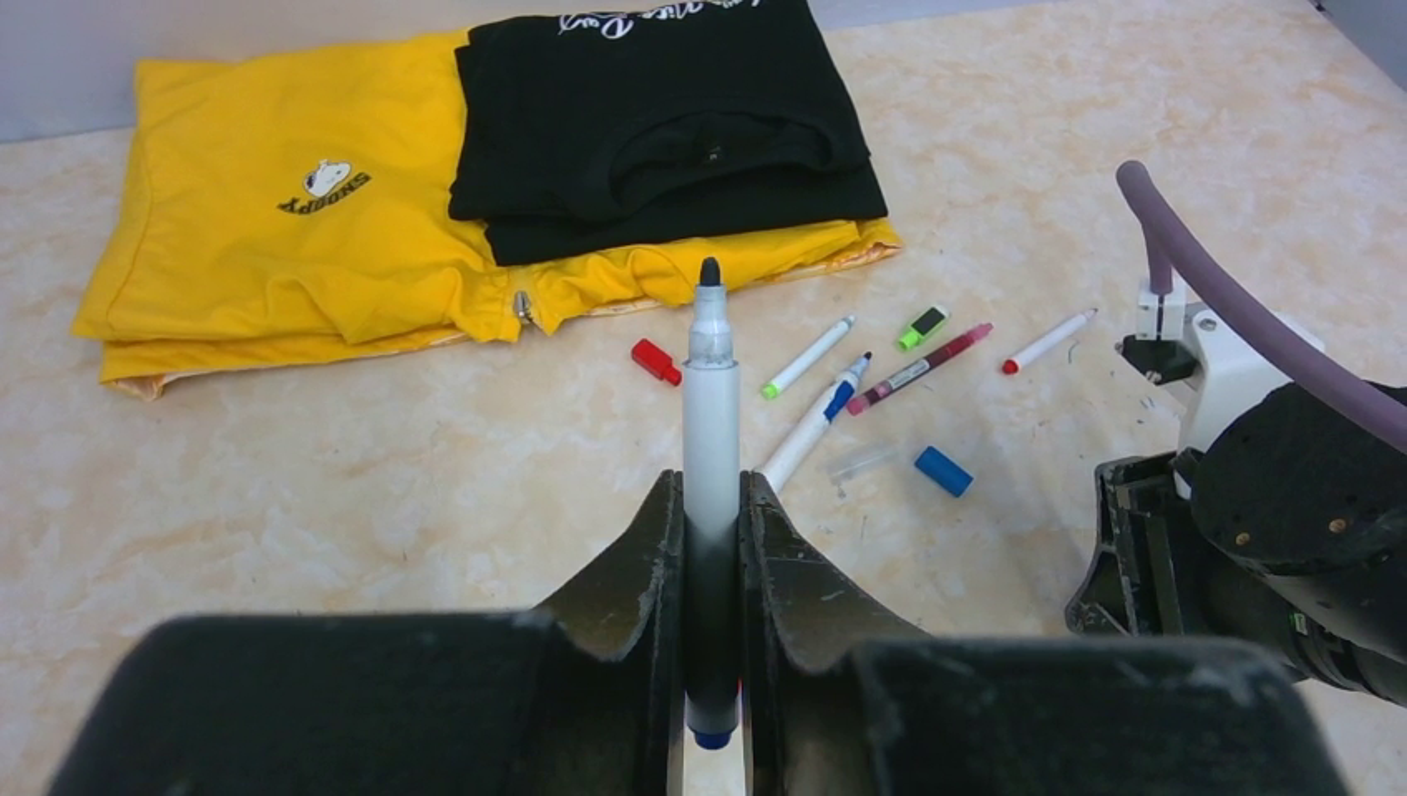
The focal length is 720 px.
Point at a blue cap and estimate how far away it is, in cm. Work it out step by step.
Pixel: (934, 465)
Edges: (921, 453), (967, 489)
Span in the image = sqrt((967 - 921)^2 + (489 - 453)^2) = 58 px
Actual span: about 3.2 cm
Distance = focal length * actual span / span in the image = 720 * 3.2 / 58 = 39.7 cm
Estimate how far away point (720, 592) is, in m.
0.12
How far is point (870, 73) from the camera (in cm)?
57.9
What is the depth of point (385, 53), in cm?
51.6
